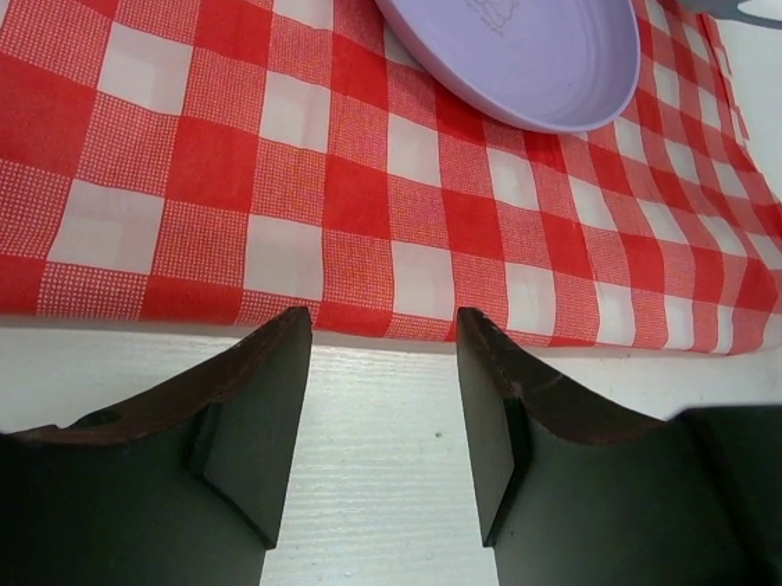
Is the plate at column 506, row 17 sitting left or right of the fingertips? right
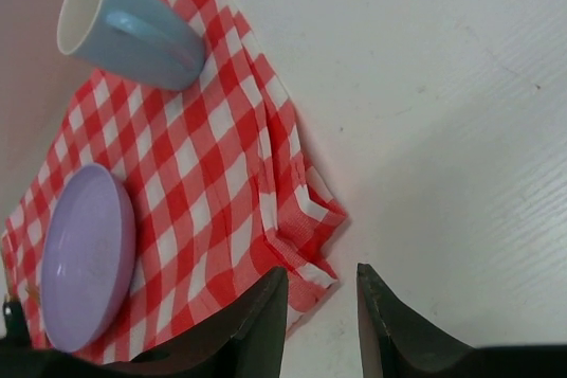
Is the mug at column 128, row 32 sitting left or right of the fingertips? left
